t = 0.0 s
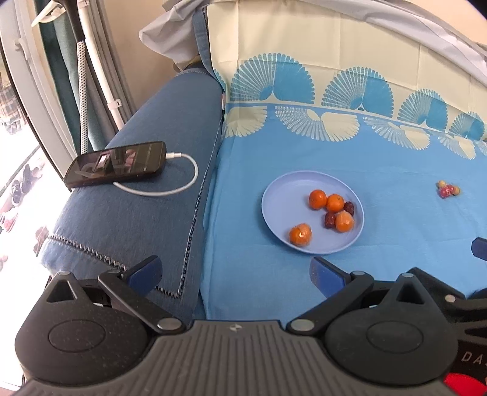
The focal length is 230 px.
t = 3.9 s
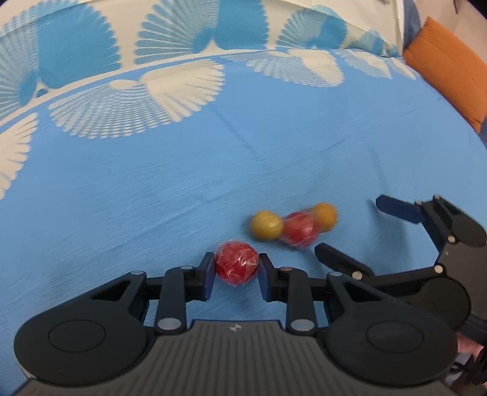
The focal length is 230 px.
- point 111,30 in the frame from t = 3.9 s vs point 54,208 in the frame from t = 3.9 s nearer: point 54,208 in the frame from t = 3.9 s
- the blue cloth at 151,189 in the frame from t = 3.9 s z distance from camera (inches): 7
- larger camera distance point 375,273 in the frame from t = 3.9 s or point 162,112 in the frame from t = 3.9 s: point 162,112 in the frame from t = 3.9 s
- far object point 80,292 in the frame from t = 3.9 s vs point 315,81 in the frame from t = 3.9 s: point 315,81 in the frame from t = 3.9 s
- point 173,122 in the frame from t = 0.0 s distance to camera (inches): 16
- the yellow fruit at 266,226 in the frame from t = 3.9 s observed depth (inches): 7
